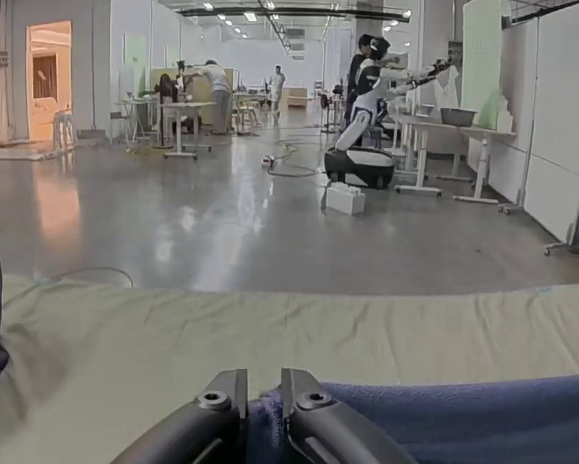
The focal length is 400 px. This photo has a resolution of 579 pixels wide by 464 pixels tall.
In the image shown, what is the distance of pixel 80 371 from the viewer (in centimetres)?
66.1

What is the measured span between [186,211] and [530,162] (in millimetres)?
3061

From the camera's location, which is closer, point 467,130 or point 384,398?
point 384,398

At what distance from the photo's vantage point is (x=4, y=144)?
18.766 feet

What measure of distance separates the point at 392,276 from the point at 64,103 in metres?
6.526

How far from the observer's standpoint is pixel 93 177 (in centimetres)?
424.5

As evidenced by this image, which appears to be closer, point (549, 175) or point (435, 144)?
point (549, 175)

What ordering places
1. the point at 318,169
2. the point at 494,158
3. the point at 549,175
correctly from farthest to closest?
the point at 318,169
the point at 494,158
the point at 549,175

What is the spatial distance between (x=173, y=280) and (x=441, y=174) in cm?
373.7

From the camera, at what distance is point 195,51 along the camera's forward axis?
6524 millimetres

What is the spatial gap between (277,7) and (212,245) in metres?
5.544

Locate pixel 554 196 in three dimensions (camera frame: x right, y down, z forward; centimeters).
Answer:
(210.1, -24.2, 273.2)

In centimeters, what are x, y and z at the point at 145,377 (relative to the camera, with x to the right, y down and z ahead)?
(-25.8, 27.0, 67.2)

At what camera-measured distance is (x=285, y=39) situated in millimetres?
6365

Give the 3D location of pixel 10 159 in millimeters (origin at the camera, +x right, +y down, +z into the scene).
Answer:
(-4151, -1018, 4937)

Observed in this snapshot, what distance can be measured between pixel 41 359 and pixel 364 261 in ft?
6.533

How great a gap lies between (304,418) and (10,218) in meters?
3.708

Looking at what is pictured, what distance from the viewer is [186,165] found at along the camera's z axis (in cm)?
489.3

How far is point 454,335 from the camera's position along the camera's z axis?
83.6 centimetres

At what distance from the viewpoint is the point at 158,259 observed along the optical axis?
2352 mm

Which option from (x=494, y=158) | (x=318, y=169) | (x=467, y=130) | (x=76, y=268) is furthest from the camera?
(x=318, y=169)

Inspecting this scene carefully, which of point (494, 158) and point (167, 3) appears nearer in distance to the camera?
point (494, 158)

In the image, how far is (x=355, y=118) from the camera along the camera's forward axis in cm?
397.1
